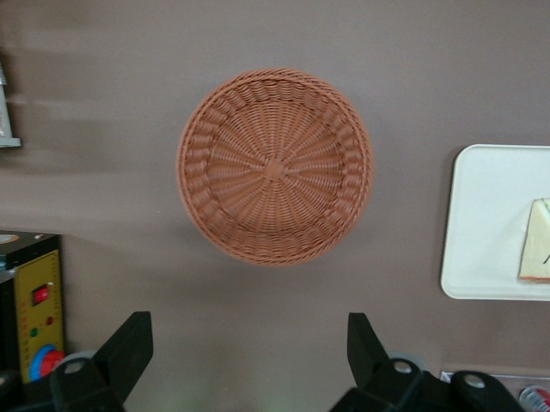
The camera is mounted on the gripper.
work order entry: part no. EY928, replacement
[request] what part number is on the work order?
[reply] the part number is EY928.
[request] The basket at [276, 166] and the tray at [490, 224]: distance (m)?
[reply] roughly 0.38 m
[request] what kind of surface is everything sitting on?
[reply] a plain grey-brown surface
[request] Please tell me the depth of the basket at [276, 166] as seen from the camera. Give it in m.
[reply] roughly 0.54 m
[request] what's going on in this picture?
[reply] a gripper is over a greyish surface with a round woven basket in the middle, a white tray holding a pale wedge on the right and a yellow and black box on the left.
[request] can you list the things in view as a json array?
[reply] ["round woven basket", "white tray", "pale wedge-shaped item", "yellow and black box with a red switch and a red and blue knob", "black gripper fingers", "partly visible can-like object", "grey object at the left edge"]
